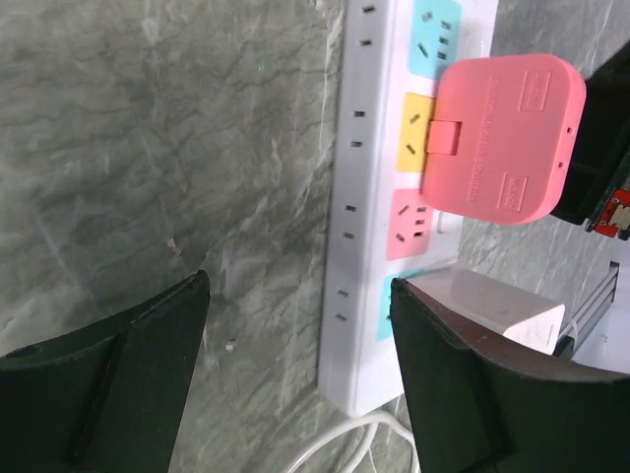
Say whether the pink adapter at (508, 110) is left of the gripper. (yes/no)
No.
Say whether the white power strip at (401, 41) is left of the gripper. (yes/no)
No.
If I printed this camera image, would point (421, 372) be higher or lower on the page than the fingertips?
Lower.
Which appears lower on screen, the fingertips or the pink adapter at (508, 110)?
The fingertips.
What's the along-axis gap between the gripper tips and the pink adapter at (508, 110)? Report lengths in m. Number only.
0.059
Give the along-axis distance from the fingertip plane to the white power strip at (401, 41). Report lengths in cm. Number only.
8.2
